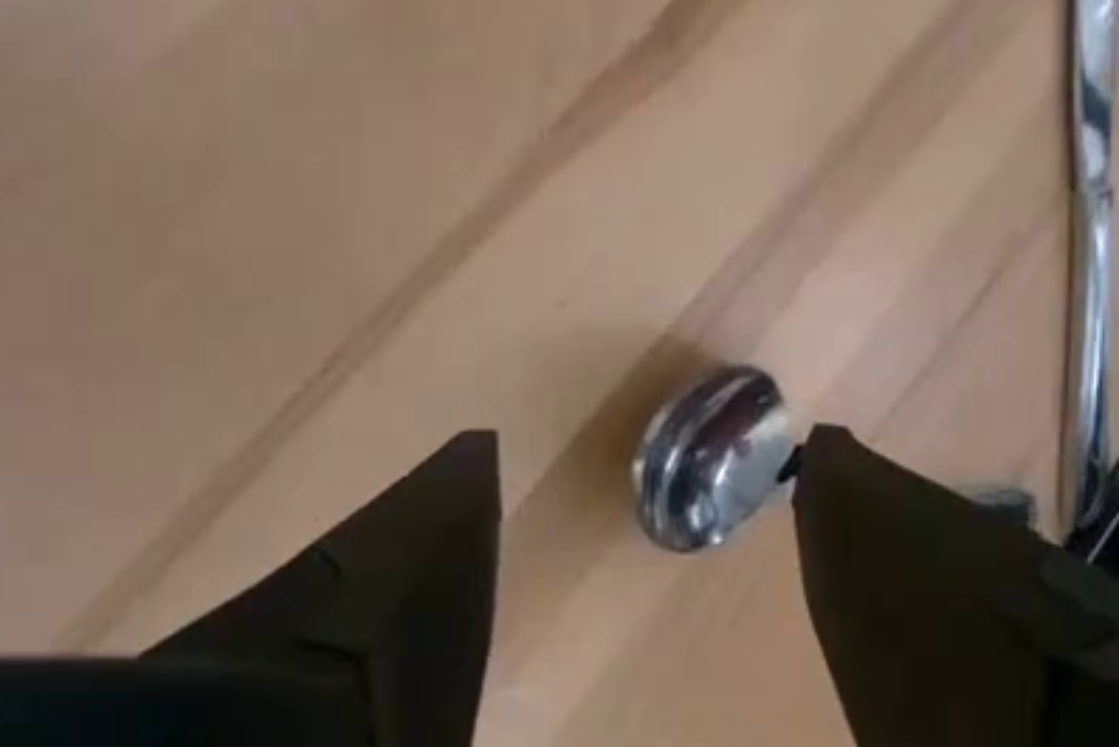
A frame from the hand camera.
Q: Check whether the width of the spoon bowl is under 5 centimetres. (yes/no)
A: yes
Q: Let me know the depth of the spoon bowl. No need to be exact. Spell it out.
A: seventeen centimetres
